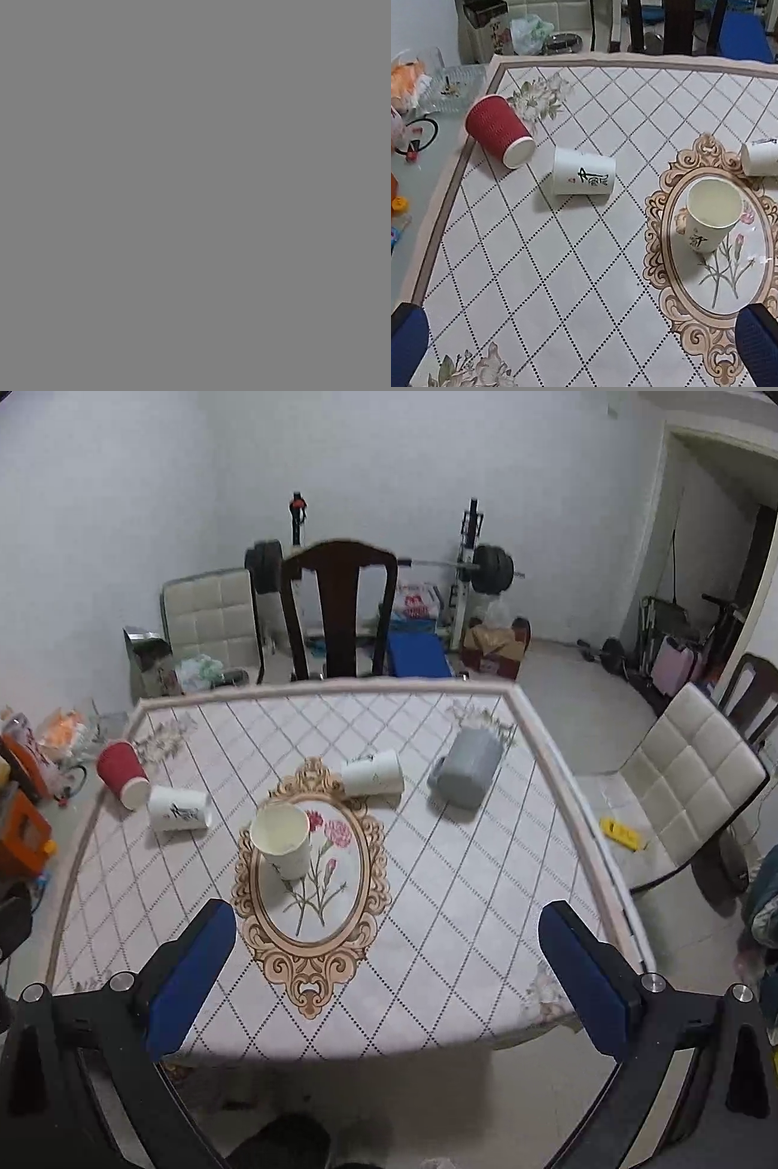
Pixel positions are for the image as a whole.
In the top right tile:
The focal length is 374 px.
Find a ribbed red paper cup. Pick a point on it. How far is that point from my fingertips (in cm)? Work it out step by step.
Where the fingertips would meet: at (577, 292), depth ≈ 13.1 cm
Ribbed red paper cup: at (499, 130), depth ≈ 57.6 cm
Ahead = object depth - fingertip depth = 57.6 - 13.1 = 44.5 cm
Right of the fingertips ≈ -12.5 cm
Down from the fingertips ≈ -13.7 cm
Distance = √(ahead² + right² + down²) = √(44.5² + (-12.5)² + (-13.7)²) = 48.2 cm
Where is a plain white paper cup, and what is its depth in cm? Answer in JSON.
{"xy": [770, 156], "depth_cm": 51.8}
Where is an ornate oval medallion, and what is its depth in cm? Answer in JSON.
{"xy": [722, 319], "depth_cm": 43.5}
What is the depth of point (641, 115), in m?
0.663
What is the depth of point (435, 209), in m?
0.576
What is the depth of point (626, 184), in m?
0.576
